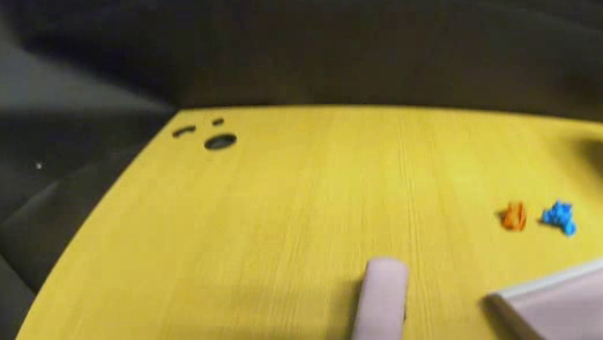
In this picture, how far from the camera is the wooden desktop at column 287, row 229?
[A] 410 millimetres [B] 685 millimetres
[A]
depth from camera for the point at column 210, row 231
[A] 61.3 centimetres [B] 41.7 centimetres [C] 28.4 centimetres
[B]
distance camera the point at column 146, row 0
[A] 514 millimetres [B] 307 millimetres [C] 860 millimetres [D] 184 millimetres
[A]
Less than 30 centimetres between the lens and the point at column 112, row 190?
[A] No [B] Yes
[A]
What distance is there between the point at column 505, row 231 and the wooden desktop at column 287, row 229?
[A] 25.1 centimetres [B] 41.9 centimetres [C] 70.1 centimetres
[A]
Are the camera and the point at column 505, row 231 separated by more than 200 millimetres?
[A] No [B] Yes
[B]
